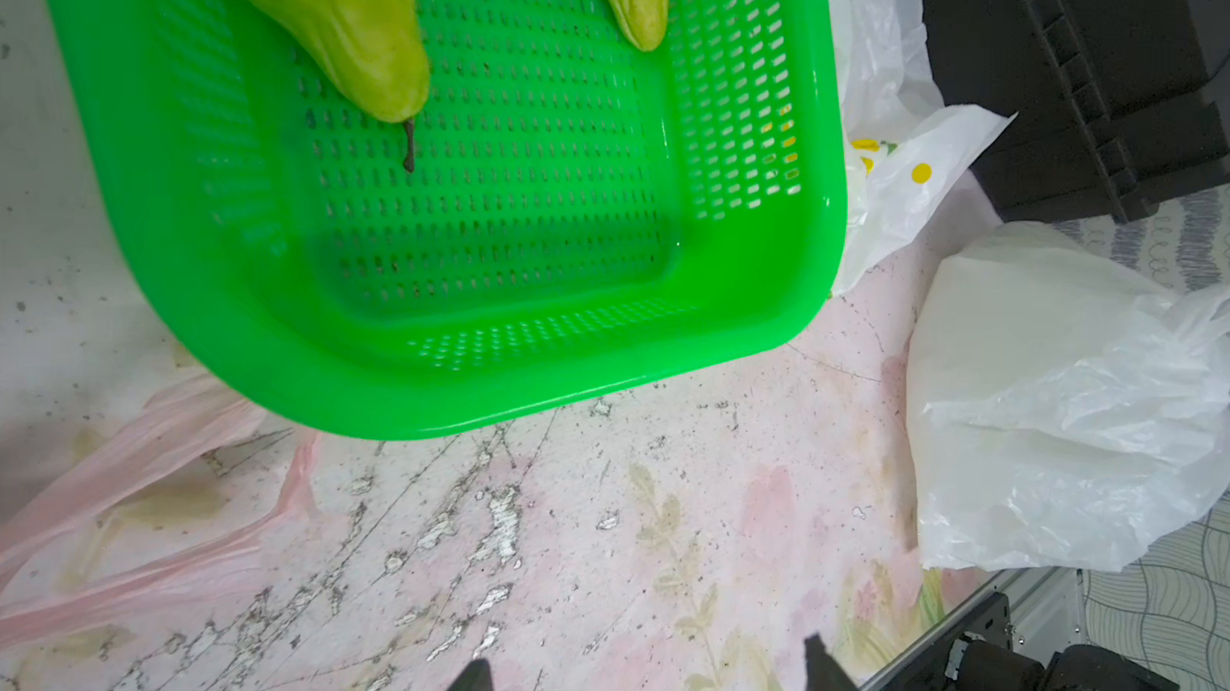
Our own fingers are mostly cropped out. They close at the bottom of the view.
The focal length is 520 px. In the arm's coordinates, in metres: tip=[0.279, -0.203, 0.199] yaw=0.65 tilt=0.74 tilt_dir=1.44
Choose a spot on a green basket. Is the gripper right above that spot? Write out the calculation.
Green basket: at (608, 238)
Spot straight below the gripper: (445, 519)
Offset right in the picture ≈ 0.083 m
Offset up in the picture ≈ 0.140 m
Picture right, in the arm's axes = (cos(yaw), sin(yaw)) = (cos(0.65), sin(0.65)) = (0.796, 0.605)
Picture up, in the arm's axes = (-sin(yaw), cos(yaw)) = (-0.605, 0.796)
Move = offset right * picture right + offset up * picture up = 0.083 * (0.796, 0.605) + 0.140 * (-0.605, 0.796) = (-0.019, 0.162) m
New position = tip + move = (0.279, -0.203) + (-0.019, 0.162) = (0.260, -0.041) m
Distance to move = sqrt((-0.019)^2 + 0.162^2) = 0.163 m
Lined up (within 0.02 m)? 0.163 >= 0.02, so no
